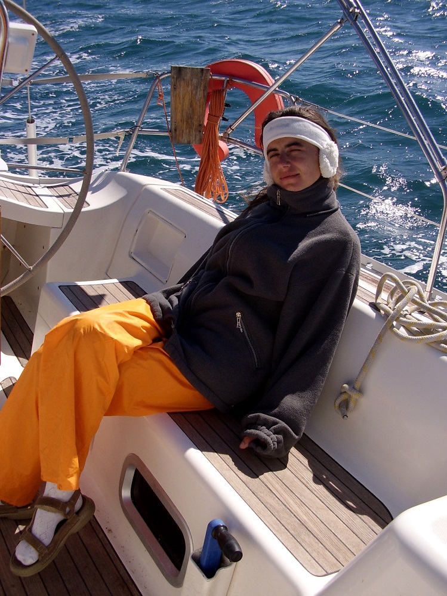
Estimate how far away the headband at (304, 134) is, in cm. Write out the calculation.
Endpoints: (263, 150), (338, 150)
Physical span ≈ 21.1 cm
Span in pixels = 338 − 263 = 75 px
Focal length ≈ 520 px
Distance = focal length × physical span ÷ span in pixels = 520 × 21.1 ÷ 75 = 146.3 cm
